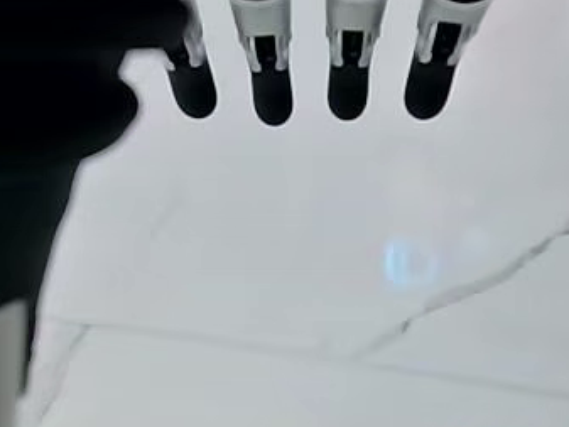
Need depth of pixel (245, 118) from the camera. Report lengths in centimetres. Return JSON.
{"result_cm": 49.1}
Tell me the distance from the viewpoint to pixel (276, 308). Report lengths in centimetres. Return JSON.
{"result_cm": 50.2}
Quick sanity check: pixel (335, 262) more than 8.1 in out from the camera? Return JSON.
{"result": true}
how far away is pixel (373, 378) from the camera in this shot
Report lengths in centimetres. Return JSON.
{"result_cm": 48.4}
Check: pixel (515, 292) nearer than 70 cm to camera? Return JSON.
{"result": true}
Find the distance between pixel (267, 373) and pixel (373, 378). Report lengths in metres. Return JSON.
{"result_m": 0.101}
